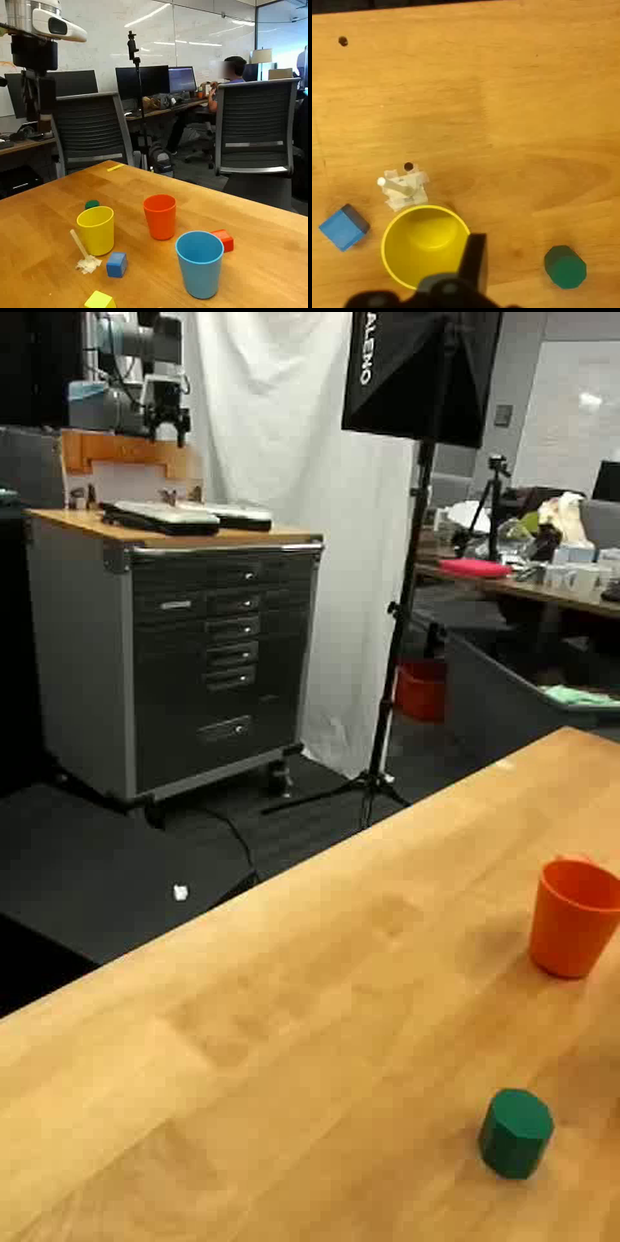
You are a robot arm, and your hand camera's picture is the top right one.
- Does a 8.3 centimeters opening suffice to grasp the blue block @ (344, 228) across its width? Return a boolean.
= true
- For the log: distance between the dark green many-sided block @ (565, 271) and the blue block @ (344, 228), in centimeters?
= 22.6
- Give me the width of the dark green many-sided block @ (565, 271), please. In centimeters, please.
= 5.2
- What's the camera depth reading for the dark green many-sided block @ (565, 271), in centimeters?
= 42.6
